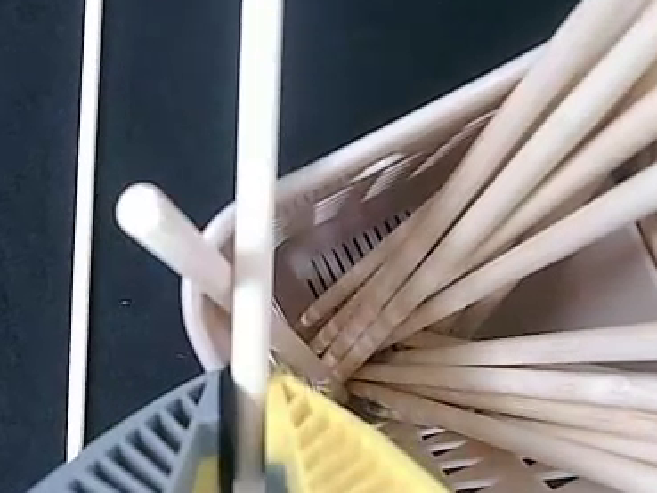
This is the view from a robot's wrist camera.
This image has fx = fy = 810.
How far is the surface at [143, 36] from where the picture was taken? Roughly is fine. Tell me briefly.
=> It's 0.30m away.
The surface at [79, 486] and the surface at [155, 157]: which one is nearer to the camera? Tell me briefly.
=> The surface at [79, 486] is the nearer one.
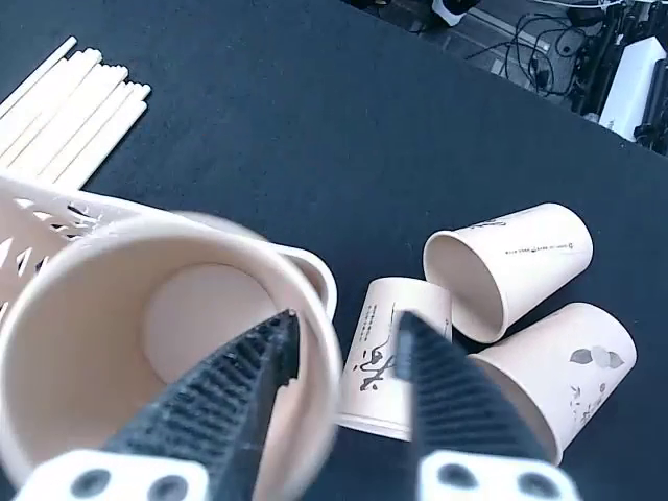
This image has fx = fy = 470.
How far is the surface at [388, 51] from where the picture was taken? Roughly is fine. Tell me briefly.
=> It's 0.36m away.
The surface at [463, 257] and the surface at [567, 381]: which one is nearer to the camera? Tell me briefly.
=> The surface at [567, 381] is the nearer one.
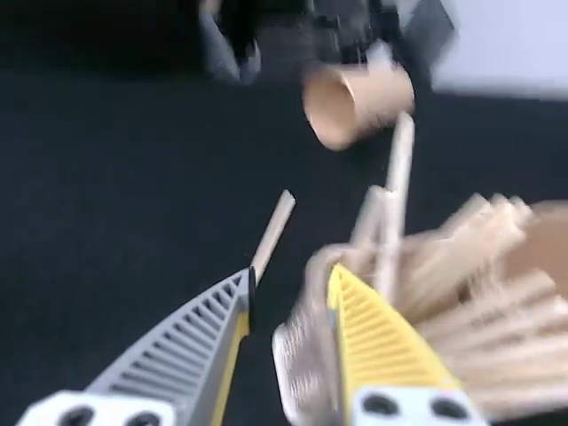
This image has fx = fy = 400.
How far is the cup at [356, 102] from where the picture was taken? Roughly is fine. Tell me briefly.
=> It's 0.36m away.
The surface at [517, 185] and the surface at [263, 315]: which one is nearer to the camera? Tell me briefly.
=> The surface at [263, 315] is the nearer one.
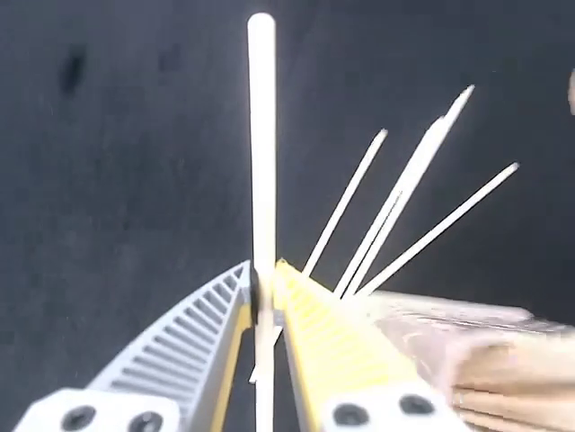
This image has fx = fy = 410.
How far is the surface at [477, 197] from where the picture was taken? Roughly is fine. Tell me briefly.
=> It's 0.31m away.
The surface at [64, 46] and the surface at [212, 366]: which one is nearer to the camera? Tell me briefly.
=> The surface at [212, 366] is the nearer one.
